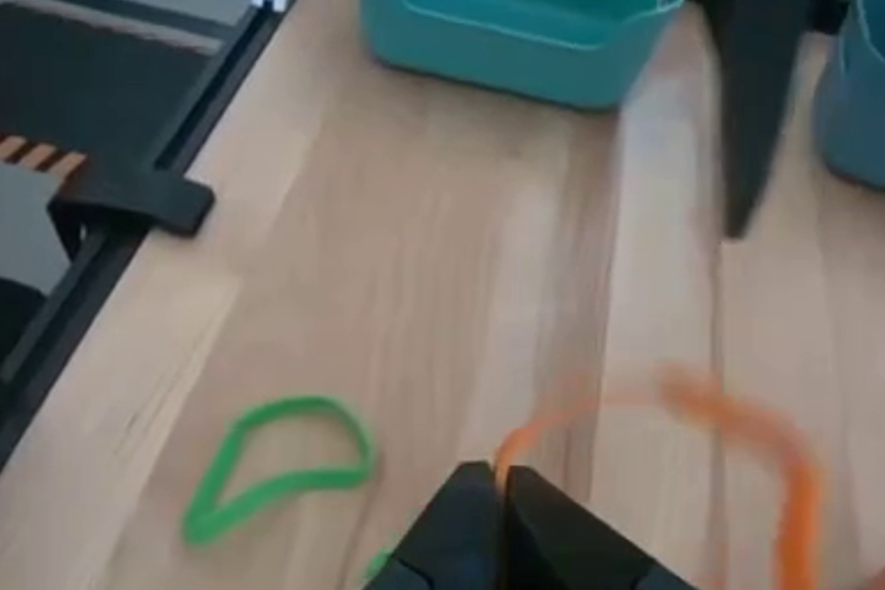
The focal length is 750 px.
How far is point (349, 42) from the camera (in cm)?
37.6
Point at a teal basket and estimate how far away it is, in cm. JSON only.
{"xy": [535, 8], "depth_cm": 40.5}
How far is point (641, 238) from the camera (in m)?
0.322
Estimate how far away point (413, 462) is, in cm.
24.8
